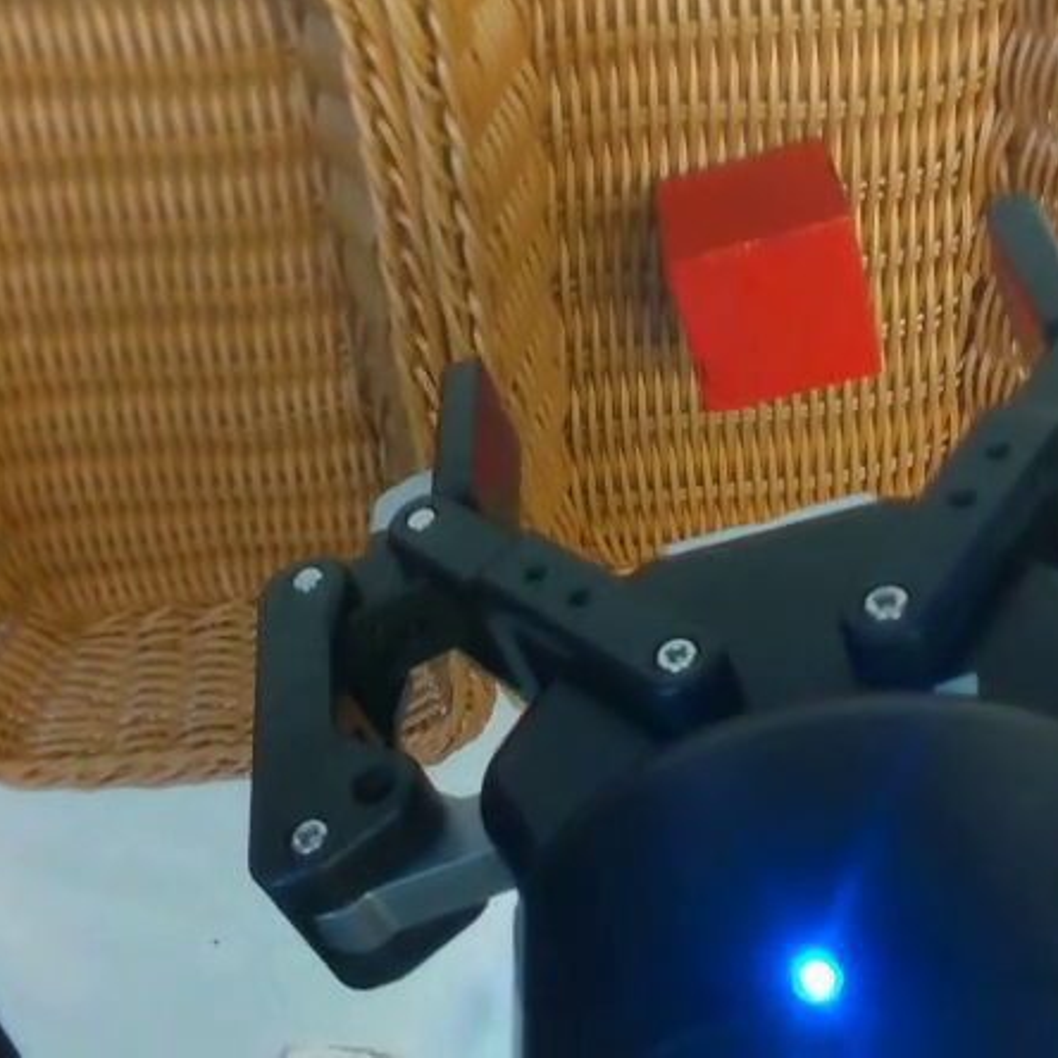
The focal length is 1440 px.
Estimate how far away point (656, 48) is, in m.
0.397
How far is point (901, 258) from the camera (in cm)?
43.7
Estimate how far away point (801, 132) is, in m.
0.412
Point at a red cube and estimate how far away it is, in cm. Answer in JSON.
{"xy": [770, 277], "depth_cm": 38.3}
